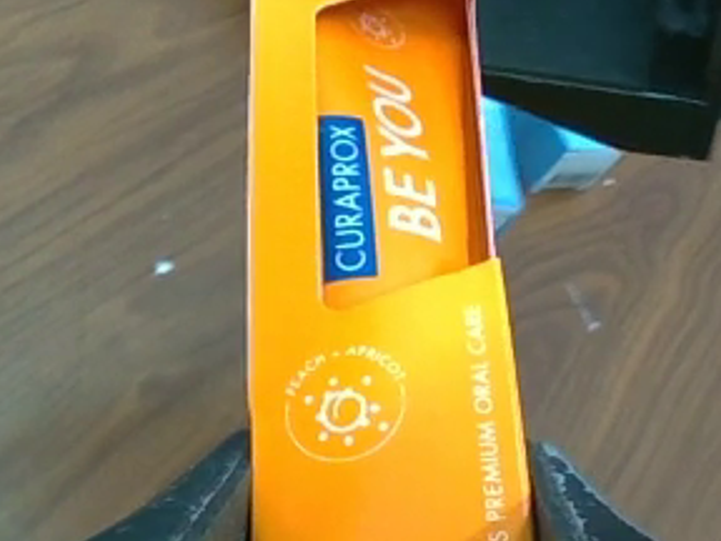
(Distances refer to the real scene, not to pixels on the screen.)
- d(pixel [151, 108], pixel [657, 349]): 235 mm.
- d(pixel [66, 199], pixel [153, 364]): 65 mm.
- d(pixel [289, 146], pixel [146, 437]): 179 mm.
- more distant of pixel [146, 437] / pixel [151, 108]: Pixel [151, 108].
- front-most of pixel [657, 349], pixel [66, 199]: Pixel [66, 199].
